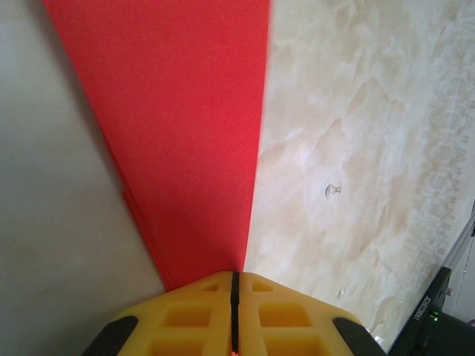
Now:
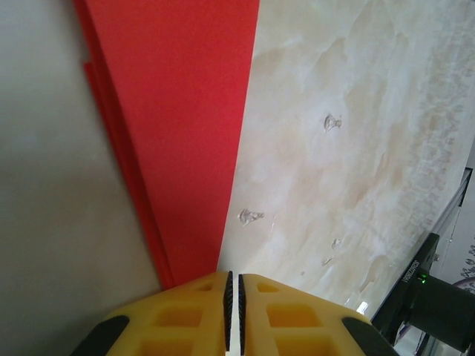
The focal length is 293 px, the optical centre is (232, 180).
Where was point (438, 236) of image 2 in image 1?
[449, 270]
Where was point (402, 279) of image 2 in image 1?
[414, 317]
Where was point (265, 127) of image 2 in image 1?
[270, 208]
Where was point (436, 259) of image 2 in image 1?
[449, 294]
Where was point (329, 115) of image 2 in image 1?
[330, 184]
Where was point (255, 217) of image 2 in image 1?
hidden
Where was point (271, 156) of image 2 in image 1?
[276, 231]
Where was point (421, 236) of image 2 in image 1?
[432, 270]
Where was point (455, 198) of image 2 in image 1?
[467, 228]
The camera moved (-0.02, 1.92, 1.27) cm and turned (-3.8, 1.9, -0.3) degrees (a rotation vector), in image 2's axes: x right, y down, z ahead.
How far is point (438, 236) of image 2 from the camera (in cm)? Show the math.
Match in image 1: (449, 270)
Lens distortion: small
With the camera's turn undone = (449, 270) rotated by (3.8, -1.9, 0.3) degrees = (430, 248)
Parallax in y = 248 - 236 = 12 px
Pixels from centre = 248 - 180 = 68 px
Depth = (focal length · move down - pixels from centre · move ahead) / parallax = (293 · 1.92 - 68 · 1.27) / 12 = (562.56 - 86.36) / 12 = 476.2 / 12 = 39.7 cm
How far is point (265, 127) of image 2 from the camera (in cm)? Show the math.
Match in image 1: (270, 208)
Lens distortion: small
With the camera's turn undone = (270, 208) rotated by (3.8, -1.9, 0.3) degrees = (260, 189)
Parallax in y = 189 - 127 = 62 px
Pixels from centre = 189 - 180 = 9 px
Depth = (focal length · move down - pixels from centre · move ahead) / parallax = (293 · 1.92 - 9 · 1.27) / 62 = (562.56 - 11.43) / 62 = 551.13 / 62 = 8.9 cm
